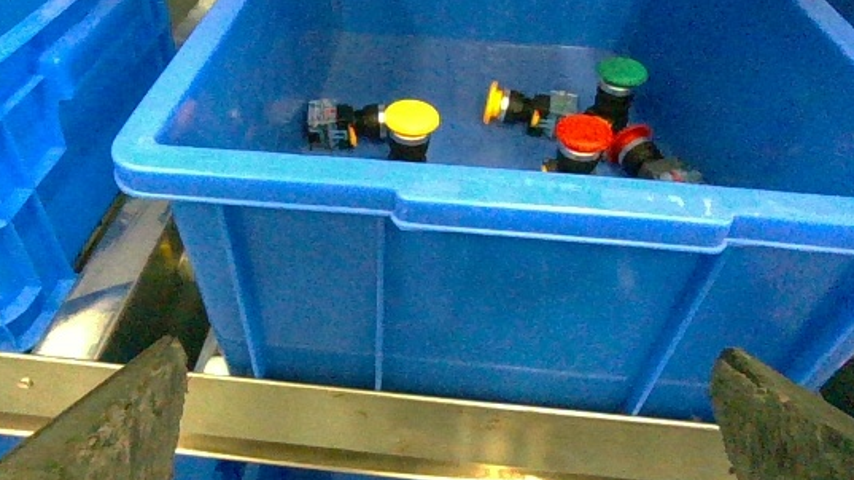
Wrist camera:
1. Must the jaws be moved left so they line up with the blue bin near (x=476, y=275)?
no
2. how far the yellow button near (x=412, y=118) from gripper fingers
Round it.
about 14 in
3. In this picture, the red cap near (x=586, y=134) is left of the gripper or right?
right
4. The red cap near (x=586, y=134): how far in front of the fingers, along the direction the hand points? Round it.
about 15 in
5. Along the gripper's forward direction, how far do the fingertips have left to the blue bin near (x=476, y=275)? Round it.
about 6 in
